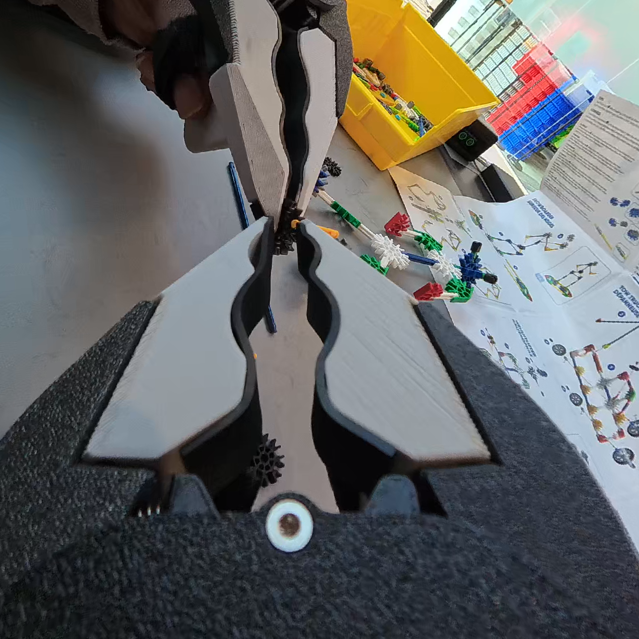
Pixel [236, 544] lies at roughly 5 centimeters from the camera.
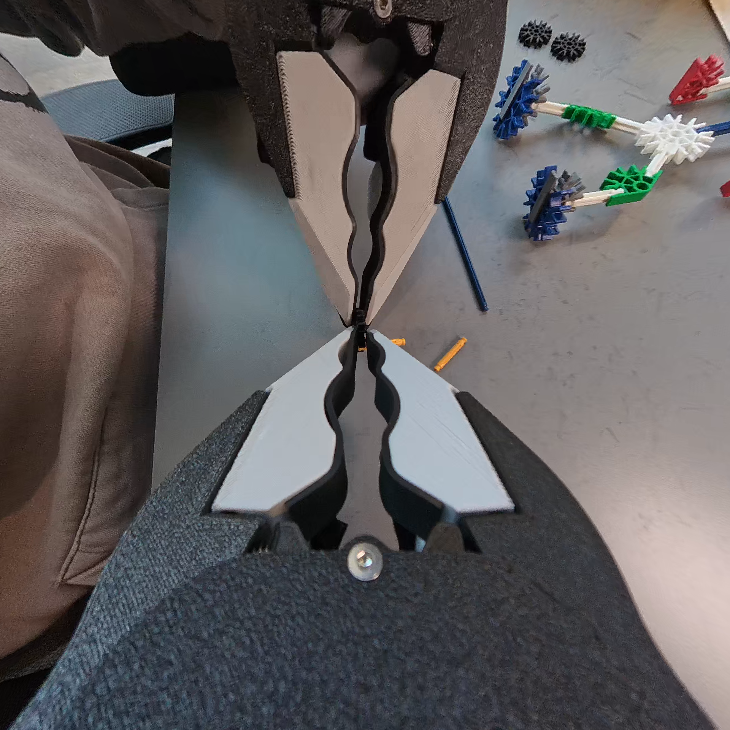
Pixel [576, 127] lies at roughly 21 centimeters from the camera.
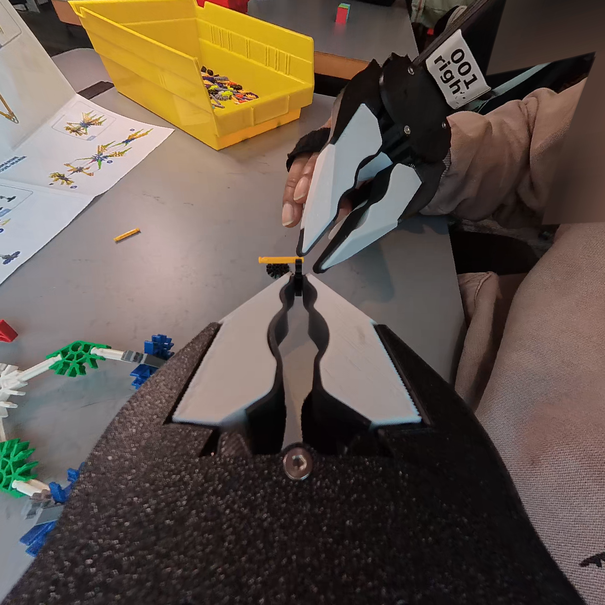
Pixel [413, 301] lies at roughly 25 centimeters from the camera.
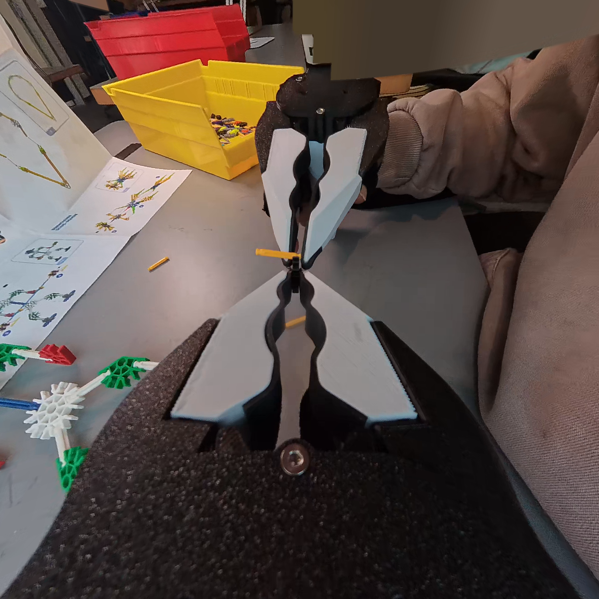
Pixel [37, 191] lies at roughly 35 centimeters from the camera.
